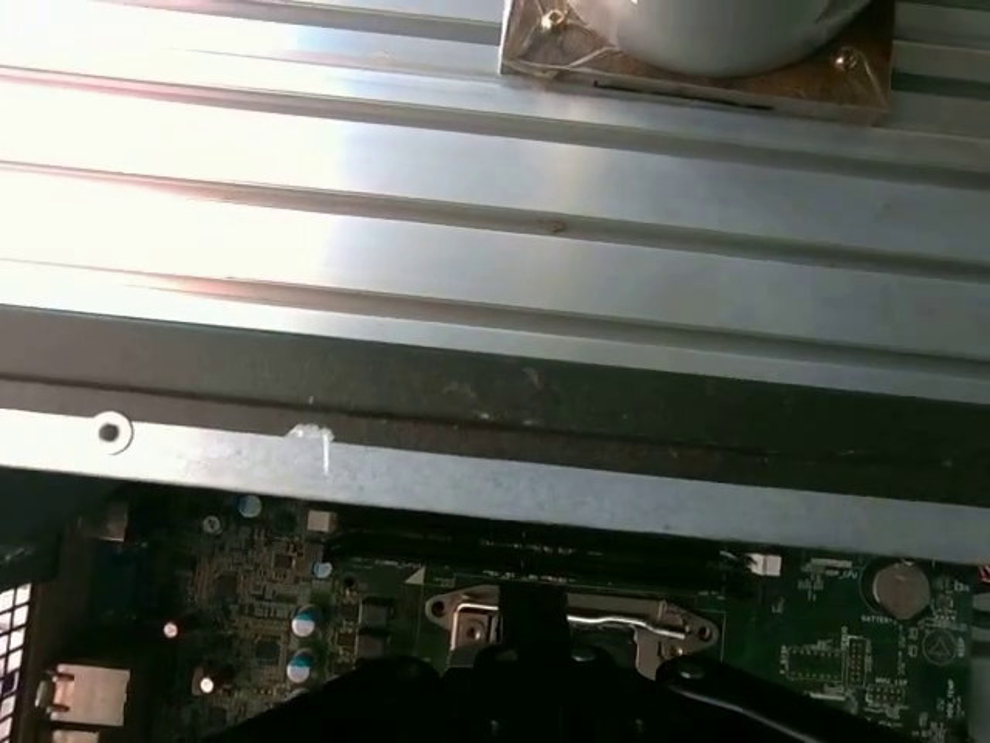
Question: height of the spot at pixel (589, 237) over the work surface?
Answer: 0.0 centimetres

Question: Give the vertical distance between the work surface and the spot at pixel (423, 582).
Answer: 1.9 centimetres

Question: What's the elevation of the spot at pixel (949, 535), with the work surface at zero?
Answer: 16.9 centimetres

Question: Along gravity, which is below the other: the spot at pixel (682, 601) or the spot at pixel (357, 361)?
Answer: the spot at pixel (682, 601)

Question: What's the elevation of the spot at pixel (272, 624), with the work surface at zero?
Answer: 1.8 centimetres

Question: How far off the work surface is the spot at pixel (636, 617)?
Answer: 2.2 centimetres

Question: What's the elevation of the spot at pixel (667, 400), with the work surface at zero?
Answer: 17.0 centimetres

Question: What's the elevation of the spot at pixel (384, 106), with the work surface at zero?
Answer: 0.0 centimetres

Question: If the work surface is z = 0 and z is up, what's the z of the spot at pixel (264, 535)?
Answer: 1.9 centimetres

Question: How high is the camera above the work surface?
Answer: 23.9 centimetres

